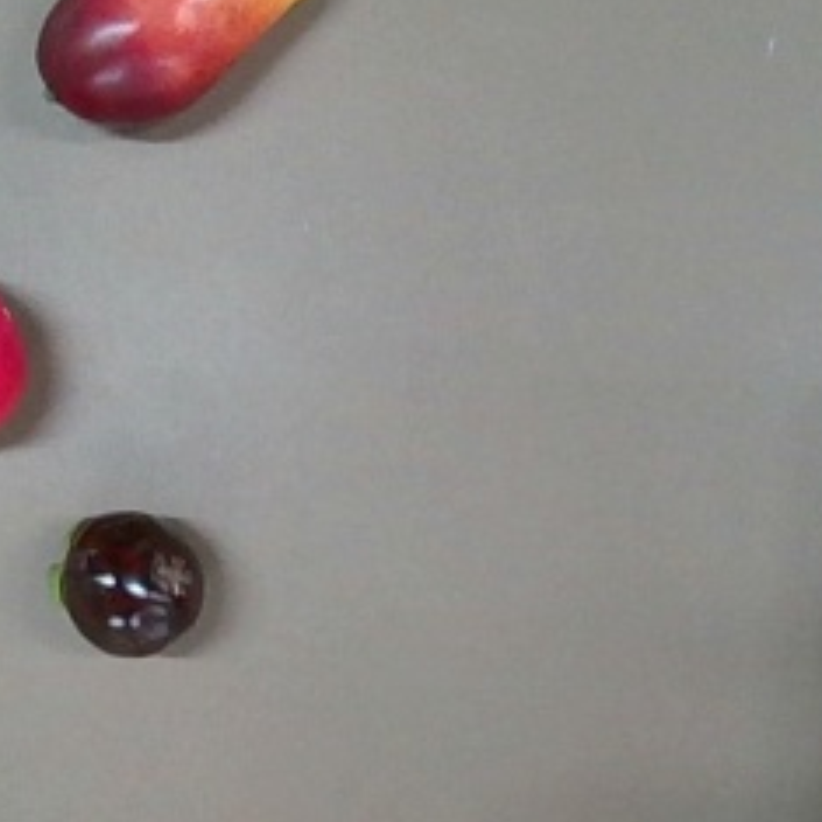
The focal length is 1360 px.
(1) the spot where the mango at (173, 5) is: what camera-relative move (left/right, up/down, forward/back) gets the small dark round fruit at (127, 582) there?
(A) right: 2.3 cm / up: 22.4 cm / back: 3.1 cm
(B) right: 2.3 cm / down: 22.4 cm / back: 3.1 cm
(C) left: 2.3 cm / down: 22.4 cm / back: 3.1 cm
(D) left: 2.3 cm / up: 22.4 cm / back: 3.1 cm
Solution: (A) right: 2.3 cm / up: 22.4 cm / back: 3.1 cm
(2) Would a 9.4 cm gap between the fingers be wide enough for the small dark round fruit at (127, 582)?
(A) Yes
(B) No
Solution: (A) Yes
